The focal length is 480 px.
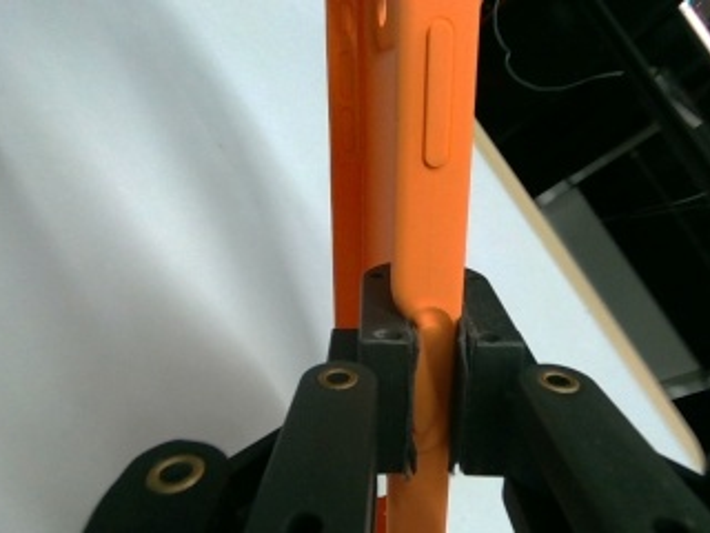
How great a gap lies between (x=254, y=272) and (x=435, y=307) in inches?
4.82

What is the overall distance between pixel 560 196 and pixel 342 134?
1649 millimetres

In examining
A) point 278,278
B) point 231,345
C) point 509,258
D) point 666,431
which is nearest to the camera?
point 231,345

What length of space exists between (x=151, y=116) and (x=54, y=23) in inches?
1.87

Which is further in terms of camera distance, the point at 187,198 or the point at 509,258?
the point at 509,258

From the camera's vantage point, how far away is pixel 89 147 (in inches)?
6.74

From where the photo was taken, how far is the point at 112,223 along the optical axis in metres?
0.163

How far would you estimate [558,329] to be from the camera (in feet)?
1.087

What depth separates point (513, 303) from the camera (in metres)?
0.308

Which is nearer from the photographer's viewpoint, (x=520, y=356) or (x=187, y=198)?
(x=520, y=356)

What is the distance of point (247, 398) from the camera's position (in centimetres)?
16.4

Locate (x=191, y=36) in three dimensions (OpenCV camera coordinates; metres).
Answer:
(-0.078, -0.110, 0.232)

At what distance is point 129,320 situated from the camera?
0.497 feet

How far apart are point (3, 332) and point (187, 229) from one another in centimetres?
6.7

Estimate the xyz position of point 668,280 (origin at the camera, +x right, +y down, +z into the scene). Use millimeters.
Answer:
(1025, 47, 1524)

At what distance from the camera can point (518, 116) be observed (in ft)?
4.400

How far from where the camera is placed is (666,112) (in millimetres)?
904

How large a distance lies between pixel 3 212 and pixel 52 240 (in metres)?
0.015

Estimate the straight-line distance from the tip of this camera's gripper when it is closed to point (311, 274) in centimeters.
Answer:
10.2

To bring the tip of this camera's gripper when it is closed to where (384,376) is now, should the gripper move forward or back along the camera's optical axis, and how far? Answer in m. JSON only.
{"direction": "back", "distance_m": 0.037}

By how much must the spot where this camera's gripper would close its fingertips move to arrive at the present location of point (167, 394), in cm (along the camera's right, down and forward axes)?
(-7.0, 3.0, 3.6)

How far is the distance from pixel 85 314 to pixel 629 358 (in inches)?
17.88

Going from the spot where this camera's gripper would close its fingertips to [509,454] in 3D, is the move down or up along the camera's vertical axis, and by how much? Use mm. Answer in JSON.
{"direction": "down", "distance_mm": 22}

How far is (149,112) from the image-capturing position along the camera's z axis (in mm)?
195

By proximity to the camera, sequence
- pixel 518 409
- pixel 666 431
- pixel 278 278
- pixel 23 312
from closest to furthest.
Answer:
pixel 518 409, pixel 23 312, pixel 278 278, pixel 666 431

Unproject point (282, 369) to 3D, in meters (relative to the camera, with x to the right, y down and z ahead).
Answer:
(-0.026, 0.038, 0.178)

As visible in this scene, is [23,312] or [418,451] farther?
[23,312]
